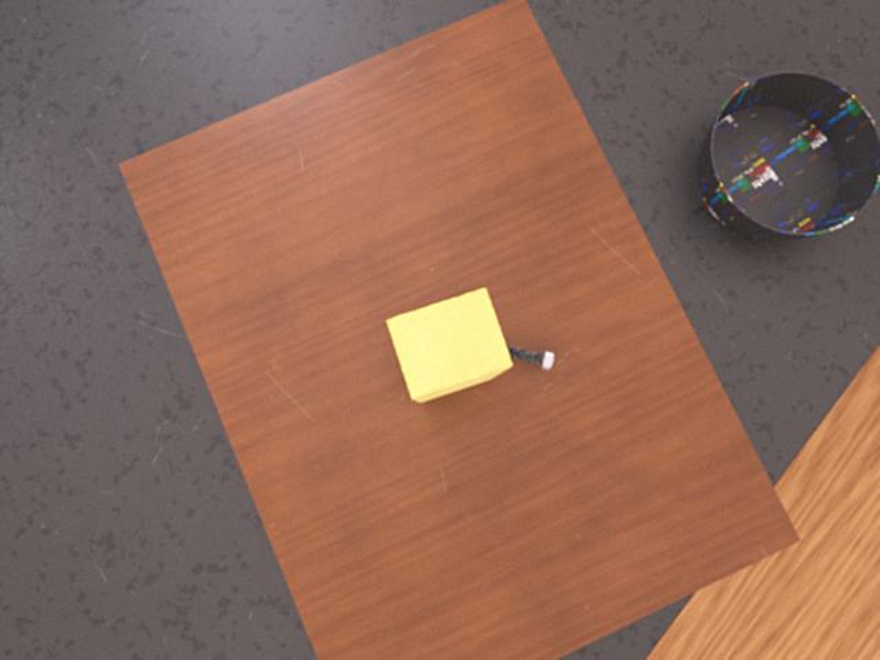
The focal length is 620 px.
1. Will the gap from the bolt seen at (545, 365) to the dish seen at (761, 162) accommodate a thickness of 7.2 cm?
Yes
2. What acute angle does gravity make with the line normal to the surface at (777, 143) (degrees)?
0
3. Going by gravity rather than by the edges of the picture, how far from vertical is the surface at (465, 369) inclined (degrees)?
90
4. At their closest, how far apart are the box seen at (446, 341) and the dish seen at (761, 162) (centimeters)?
17.7
